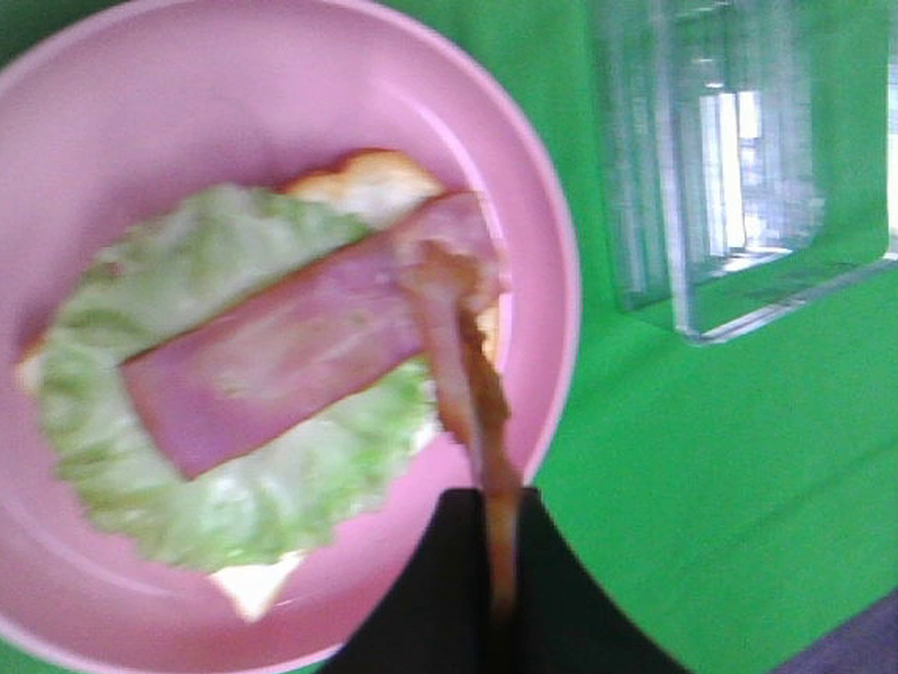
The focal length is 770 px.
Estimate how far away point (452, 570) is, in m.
0.09
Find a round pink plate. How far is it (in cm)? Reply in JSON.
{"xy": [158, 100], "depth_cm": 22.6}
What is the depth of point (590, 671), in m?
0.07
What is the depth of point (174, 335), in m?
0.22
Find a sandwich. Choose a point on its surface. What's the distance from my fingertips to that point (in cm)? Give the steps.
Where the fingertips would meet: at (482, 543), depth ≈ 12.1 cm
Sandwich: at (230, 379), depth ≈ 22.3 cm
Forward = object depth − fingertip depth = 22.3 − 12.1 = 10.2 cm
Right of the fingertips ≈ -7.3 cm
Down from the fingertips ≈ -2.1 cm
Distance = √(forward² + right² + down²) = √(10.2² + (-7.3)² + (-2.1)²) = 12.7 cm
